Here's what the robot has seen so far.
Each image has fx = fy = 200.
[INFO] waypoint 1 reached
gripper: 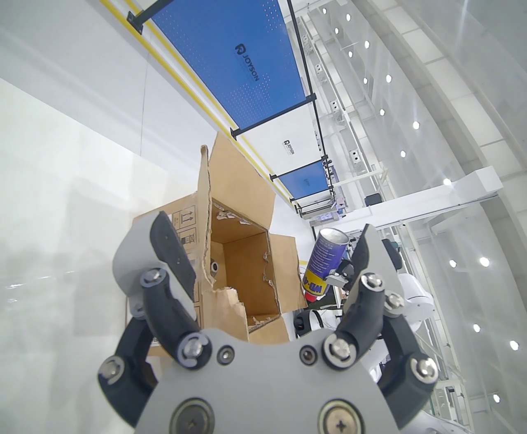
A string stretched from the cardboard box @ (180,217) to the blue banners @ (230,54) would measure 2.0m.
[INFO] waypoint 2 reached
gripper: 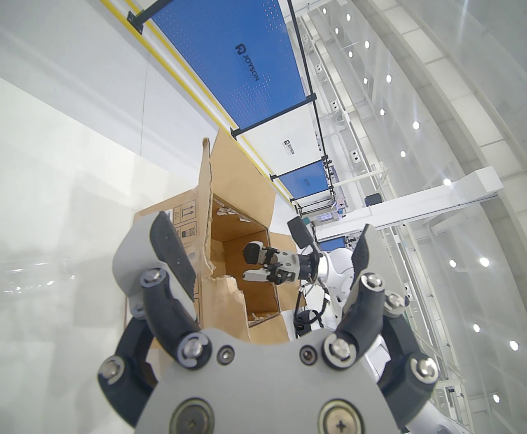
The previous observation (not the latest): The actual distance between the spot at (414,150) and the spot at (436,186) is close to 1.5m.
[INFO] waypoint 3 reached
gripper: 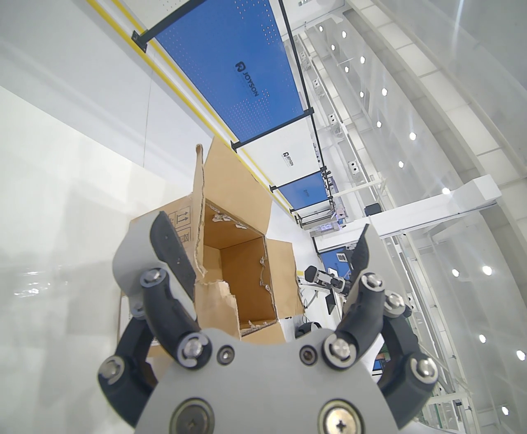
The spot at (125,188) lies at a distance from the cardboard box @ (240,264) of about 0.4m.
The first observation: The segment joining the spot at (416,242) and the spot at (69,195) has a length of 8.9m.
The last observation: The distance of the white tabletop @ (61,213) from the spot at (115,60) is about 1.6m.
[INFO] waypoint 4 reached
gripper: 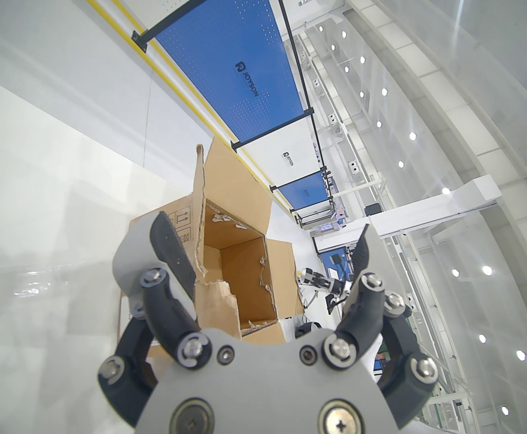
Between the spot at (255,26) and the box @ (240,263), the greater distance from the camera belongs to the spot at (255,26).
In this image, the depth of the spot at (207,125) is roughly 2.2m.
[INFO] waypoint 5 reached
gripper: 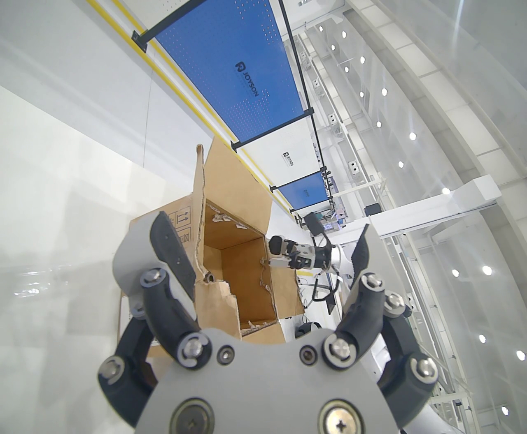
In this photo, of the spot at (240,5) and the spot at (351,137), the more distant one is the spot at (351,137).
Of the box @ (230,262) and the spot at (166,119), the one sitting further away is the spot at (166,119).
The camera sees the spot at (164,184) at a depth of 0.5m.
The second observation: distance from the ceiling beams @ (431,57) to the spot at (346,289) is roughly 9.1m
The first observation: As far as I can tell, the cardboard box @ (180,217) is 0.3m from the camera.
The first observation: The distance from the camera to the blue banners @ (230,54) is 1.7m.
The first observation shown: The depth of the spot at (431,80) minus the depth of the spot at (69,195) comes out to 5.4m.
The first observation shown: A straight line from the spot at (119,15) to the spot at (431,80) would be 8.1m long.
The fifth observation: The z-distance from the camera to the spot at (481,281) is 5.8m.
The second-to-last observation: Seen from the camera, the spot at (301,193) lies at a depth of 4.1m.
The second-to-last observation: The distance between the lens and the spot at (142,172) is 0.4m.
